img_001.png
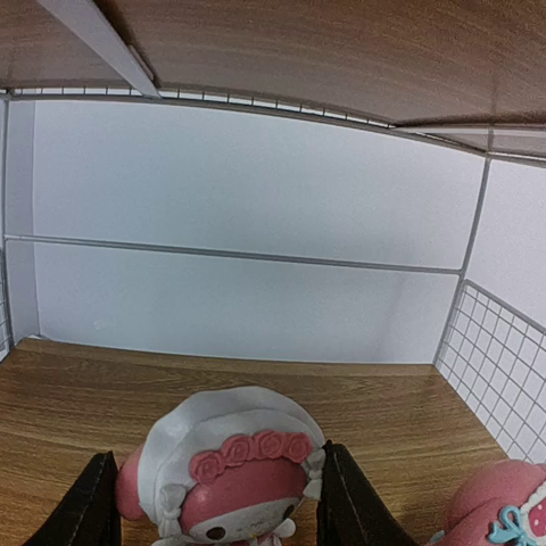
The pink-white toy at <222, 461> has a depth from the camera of 7.4 centimetres.
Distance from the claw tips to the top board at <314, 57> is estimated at 11.5 centimetres.
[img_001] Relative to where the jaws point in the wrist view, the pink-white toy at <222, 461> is 2.1 centimetres up.
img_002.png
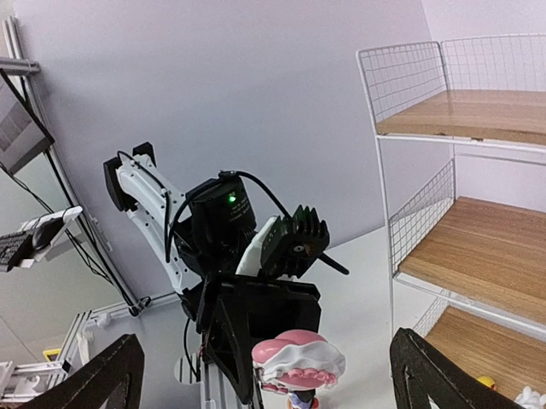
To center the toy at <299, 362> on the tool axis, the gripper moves 1.8 centimetres to the right and 4.9 centimetres down.
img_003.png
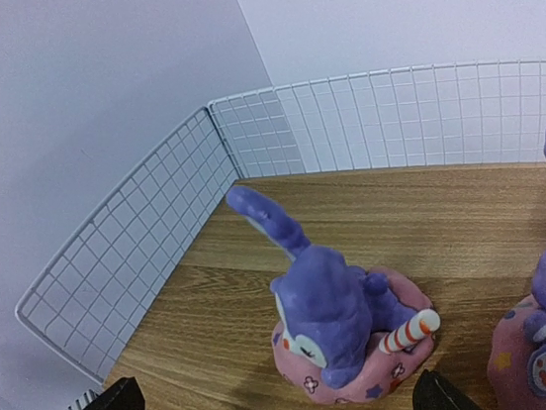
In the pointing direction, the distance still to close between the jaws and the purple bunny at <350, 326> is 1.1 centimetres.
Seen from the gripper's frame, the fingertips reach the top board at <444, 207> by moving 9.6 centimetres to the right, 1.9 centimetres up and 10.2 centimetres forward.
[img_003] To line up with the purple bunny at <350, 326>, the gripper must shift right.
